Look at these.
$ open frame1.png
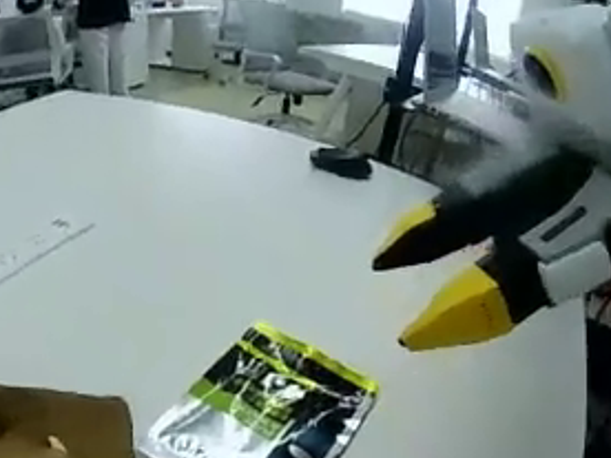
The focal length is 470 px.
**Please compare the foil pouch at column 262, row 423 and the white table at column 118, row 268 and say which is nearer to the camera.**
foil pouch

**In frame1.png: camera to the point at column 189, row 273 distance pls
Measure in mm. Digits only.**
446

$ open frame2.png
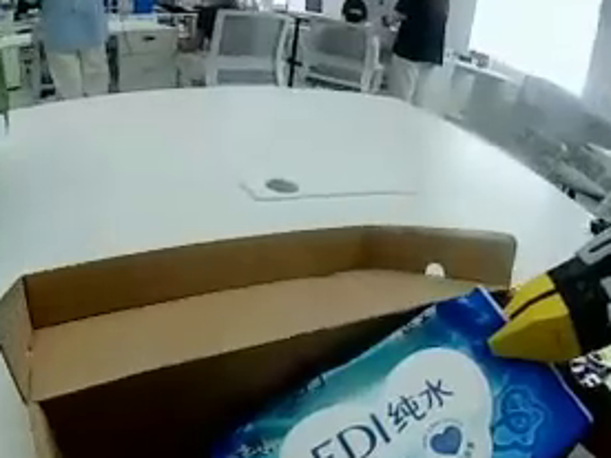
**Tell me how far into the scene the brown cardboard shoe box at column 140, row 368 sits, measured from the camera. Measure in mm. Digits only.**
176

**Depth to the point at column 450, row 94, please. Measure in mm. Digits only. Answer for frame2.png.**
4032

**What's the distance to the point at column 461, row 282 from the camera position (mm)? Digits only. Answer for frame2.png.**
330

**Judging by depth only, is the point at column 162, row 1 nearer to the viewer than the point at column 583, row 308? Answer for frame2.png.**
nope

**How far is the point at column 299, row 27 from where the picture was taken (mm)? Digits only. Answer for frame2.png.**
3273

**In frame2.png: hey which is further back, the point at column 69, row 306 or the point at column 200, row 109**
point at column 200, row 109

